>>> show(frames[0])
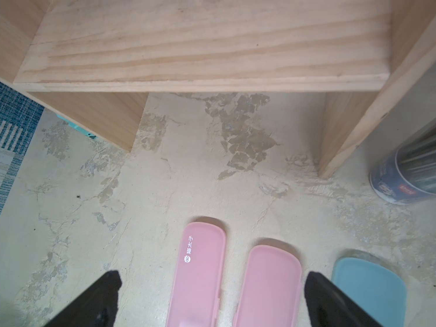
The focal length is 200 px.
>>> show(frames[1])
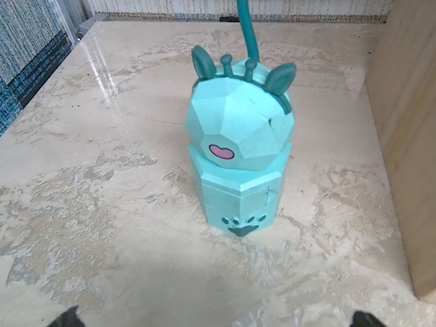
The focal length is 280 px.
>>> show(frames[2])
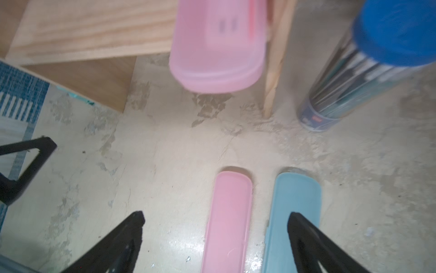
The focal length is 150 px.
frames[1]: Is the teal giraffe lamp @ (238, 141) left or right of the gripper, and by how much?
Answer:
0.009 m right
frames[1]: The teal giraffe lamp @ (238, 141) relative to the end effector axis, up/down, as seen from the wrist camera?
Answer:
0.039 m up
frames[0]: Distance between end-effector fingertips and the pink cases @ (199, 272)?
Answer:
0.235 m
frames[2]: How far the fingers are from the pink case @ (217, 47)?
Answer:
0.114 m
